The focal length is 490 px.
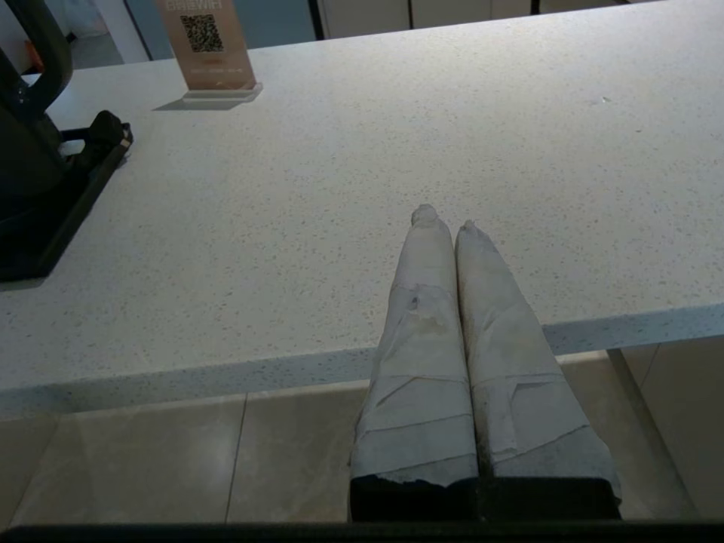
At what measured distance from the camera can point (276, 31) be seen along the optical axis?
1.83m

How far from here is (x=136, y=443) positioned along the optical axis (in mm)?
1371

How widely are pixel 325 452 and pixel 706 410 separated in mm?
886

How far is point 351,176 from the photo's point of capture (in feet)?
1.56

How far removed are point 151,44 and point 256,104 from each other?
1539 mm

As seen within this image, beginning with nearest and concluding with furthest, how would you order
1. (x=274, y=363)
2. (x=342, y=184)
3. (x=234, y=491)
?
(x=274, y=363) → (x=342, y=184) → (x=234, y=491)

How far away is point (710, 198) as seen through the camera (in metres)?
0.38

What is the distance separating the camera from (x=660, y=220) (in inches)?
14.42

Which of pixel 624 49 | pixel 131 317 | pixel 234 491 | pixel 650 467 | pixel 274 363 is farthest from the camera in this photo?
pixel 234 491

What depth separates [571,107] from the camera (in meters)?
0.51

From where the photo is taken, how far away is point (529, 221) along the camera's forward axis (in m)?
0.39

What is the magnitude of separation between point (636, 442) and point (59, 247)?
4.048 feet

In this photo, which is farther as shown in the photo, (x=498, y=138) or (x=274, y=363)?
(x=498, y=138)

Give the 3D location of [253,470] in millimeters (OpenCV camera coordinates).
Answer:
(-275, 512, 1276)

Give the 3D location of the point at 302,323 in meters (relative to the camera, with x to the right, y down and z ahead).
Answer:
(-0.041, 0.037, 0.349)

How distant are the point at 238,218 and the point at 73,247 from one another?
0.489ft

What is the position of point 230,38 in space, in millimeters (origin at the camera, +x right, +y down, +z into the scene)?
(-159, -284, 610)

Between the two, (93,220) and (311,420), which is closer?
(93,220)

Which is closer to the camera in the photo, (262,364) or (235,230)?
(262,364)

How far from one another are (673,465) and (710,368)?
399 millimetres

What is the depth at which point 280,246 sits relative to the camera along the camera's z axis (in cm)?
41.5

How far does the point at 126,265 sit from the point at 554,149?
0.40 m

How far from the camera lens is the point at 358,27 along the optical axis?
6.171 ft
